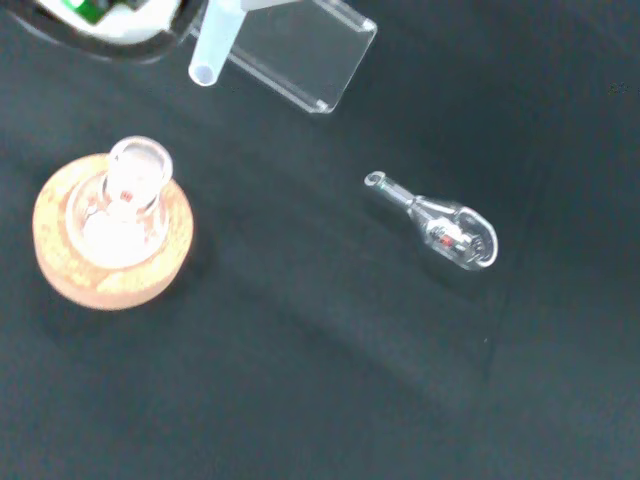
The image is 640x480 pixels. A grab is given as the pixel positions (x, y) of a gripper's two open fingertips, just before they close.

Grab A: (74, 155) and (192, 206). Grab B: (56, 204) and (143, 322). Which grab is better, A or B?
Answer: A

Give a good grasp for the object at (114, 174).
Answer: [[50, 167], [198, 227]]

